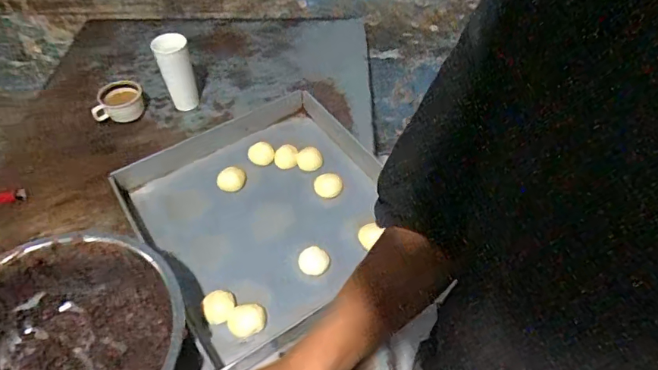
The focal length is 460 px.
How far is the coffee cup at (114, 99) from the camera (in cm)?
105.9
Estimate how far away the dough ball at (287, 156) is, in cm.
96.7
